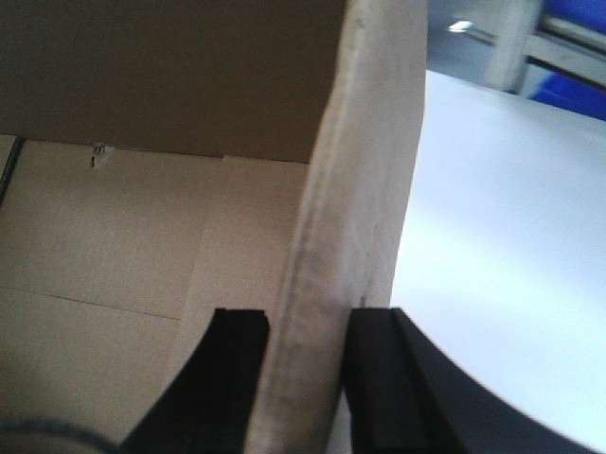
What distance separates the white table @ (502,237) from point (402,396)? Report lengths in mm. Roughly 552 mm.
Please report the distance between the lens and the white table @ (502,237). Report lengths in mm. Maybe 578 mm.
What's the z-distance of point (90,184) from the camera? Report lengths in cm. About 39.2 cm from the camera.
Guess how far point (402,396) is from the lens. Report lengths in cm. Close to 7.9 cm.
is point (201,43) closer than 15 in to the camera yes
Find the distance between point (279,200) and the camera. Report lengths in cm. I'd estimate 35.1 cm.
